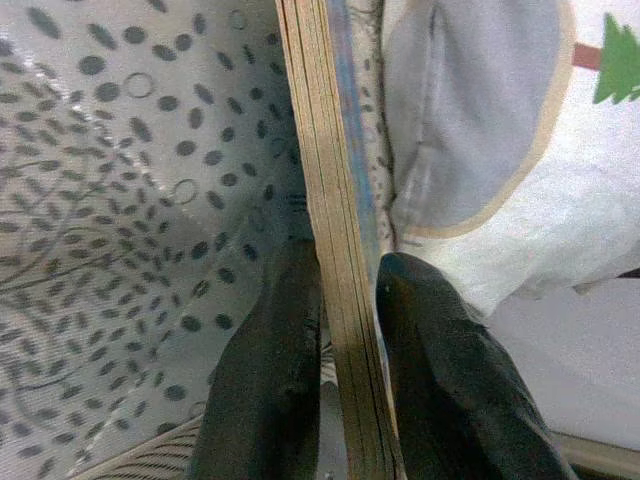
Query: Camera-to-point at (x=225, y=98) range (m)? Leave out the unit.
Result: 0.142
Query: Quick one: depth of the point at (x=504, y=366) (m)? Leave out the unit.
Result: 0.062
Query: Compare the point at (x=57, y=257) with the point at (x=451, y=139): which one is closer to the camera?
Result: point at (x=57, y=257)
Query: Can you tell if the point at (x=89, y=144) is more than 0.05 m away from the camera?
Result: yes
